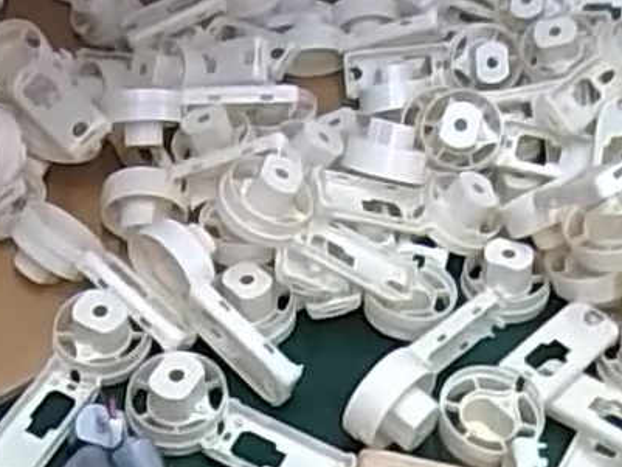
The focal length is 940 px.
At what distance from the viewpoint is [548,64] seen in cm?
48.9

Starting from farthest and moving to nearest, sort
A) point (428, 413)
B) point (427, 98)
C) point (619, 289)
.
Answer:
1. point (427, 98)
2. point (619, 289)
3. point (428, 413)

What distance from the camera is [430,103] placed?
46.4cm

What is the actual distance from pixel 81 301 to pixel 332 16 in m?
0.23

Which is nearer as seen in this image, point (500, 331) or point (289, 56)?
point (500, 331)

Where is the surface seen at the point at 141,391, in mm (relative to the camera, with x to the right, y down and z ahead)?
(-68, 64, 386)

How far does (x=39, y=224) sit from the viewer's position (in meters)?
0.40

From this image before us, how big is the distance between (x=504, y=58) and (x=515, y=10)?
0.139 ft

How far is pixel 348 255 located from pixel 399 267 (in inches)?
0.94

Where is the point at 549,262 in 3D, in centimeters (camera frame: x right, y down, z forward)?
(10.8, 1.3, 42.9)

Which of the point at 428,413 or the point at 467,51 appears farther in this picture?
the point at 467,51

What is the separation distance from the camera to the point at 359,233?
41.7cm

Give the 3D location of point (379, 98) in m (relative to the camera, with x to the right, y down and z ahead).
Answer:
(0.034, -0.068, 0.473)

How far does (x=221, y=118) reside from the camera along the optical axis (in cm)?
43.8

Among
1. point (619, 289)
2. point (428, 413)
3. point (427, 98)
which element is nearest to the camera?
point (428, 413)

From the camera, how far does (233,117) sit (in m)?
0.44

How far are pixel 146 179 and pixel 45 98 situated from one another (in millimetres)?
65

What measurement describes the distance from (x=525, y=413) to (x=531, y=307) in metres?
0.06

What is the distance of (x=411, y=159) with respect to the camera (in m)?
0.42

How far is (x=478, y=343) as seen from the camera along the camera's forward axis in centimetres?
42.1

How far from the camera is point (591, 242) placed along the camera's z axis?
395 mm

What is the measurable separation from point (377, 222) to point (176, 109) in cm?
10.4

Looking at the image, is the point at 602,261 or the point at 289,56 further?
the point at 289,56
